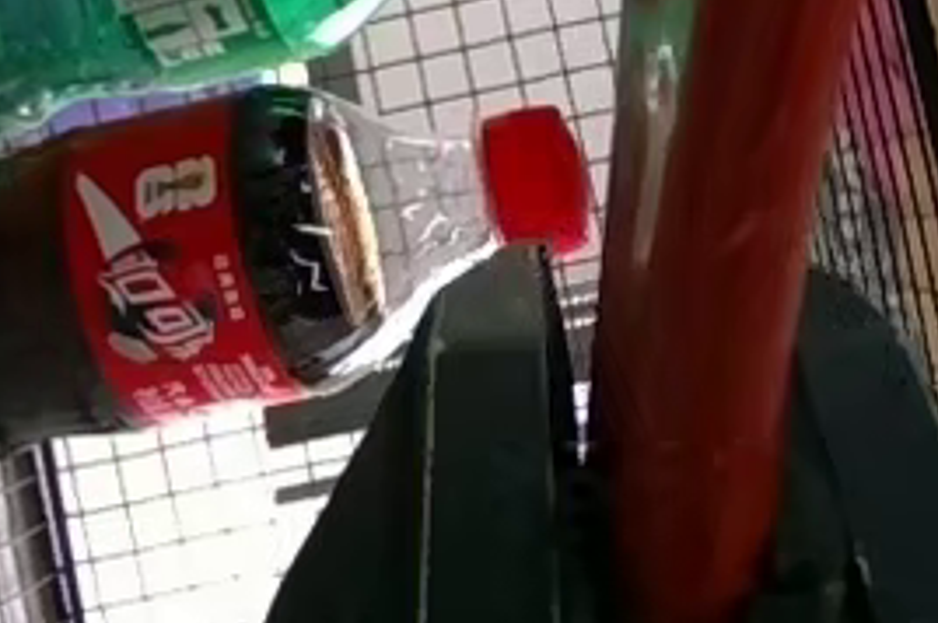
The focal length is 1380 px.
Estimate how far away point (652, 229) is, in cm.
6.3
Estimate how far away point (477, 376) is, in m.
0.076
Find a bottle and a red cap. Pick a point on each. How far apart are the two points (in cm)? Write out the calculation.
Bottle: at (246, 246), depth: about 23.8 cm
Red cap: at (533, 159), depth: about 24.9 cm
Gap across the image: about 5.2 cm
Depth gap = 24.9 - 23.8 = 1.1 cm
Straight-line distance = sqrt(gap across the image^2 + depth gap^2) = sqrt(5.2^2 + 1.1^2) = 5.3 cm
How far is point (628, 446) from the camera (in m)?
0.066
